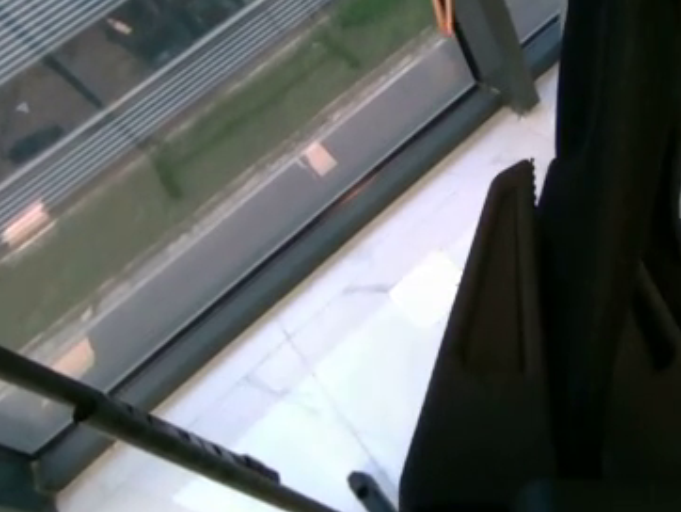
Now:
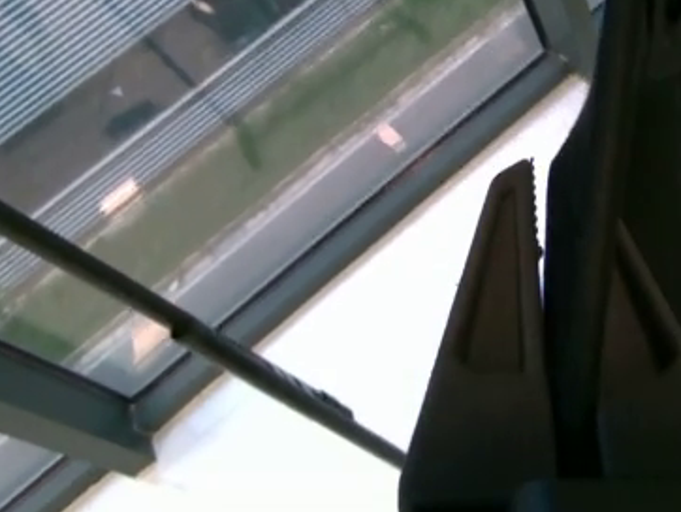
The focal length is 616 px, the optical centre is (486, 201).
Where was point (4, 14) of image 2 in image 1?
out of view
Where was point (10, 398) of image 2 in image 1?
out of view
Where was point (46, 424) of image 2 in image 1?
out of view
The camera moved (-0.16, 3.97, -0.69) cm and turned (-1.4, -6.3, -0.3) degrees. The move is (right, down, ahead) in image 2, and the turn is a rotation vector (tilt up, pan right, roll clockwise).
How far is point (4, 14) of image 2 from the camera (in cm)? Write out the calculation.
Match in image 1: out of view, so can't triangulate
Estimated depth ≈ 101.3 cm
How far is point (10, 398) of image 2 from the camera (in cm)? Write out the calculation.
Match in image 1: out of view, so can't triangulate
Estimated depth ≈ 118.4 cm
